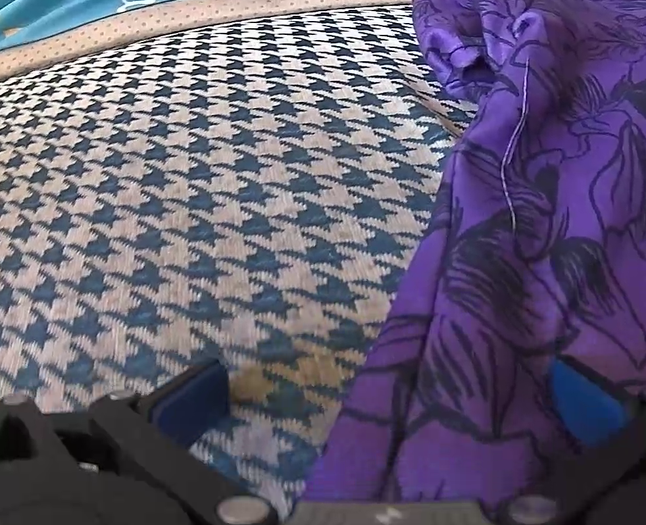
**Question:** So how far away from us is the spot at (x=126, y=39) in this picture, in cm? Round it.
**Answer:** 37 cm

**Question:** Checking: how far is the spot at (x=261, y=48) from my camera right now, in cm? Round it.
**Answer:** 33 cm

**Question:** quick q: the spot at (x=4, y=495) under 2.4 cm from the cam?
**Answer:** No

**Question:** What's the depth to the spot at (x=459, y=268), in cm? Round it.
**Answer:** 15 cm

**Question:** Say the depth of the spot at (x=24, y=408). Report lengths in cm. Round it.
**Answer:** 8 cm

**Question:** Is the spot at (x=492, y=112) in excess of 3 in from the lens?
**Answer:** Yes

